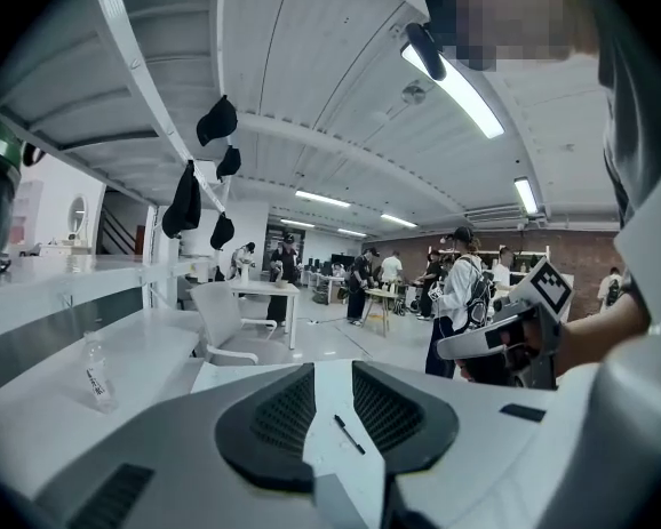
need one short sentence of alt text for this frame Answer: Wide-angle view from a gripper over a white table, with people standing around a busy indoor workspace.
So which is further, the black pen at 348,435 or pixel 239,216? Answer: Pixel 239,216
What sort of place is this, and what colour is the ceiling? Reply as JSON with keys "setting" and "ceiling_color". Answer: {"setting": "large indoor workspace", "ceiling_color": "white"}
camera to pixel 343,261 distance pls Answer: 4.88 m
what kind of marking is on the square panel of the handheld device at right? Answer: black and white blocky fiducial-style pattern
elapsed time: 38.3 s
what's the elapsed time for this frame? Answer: The elapsed time is 38.3 s.
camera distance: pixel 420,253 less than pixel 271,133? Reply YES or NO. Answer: NO
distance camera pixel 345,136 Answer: 2.16 m
